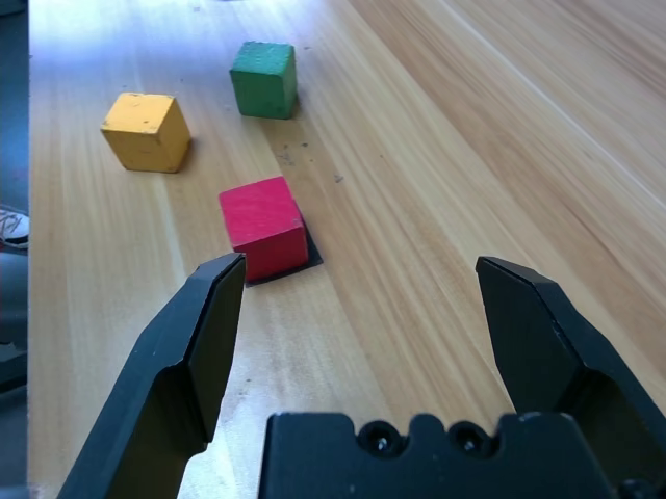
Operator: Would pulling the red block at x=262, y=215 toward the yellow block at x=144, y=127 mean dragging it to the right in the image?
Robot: no
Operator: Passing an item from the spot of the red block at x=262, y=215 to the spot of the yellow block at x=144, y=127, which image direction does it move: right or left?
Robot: left
